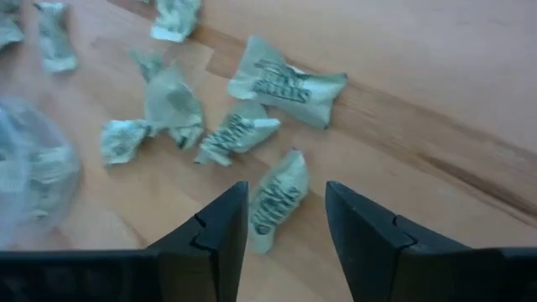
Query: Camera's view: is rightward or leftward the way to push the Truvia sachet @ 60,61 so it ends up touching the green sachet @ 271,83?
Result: rightward
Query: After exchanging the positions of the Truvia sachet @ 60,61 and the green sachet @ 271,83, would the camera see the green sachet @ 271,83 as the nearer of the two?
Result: no
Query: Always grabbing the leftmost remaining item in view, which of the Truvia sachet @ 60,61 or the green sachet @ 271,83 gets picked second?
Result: the green sachet
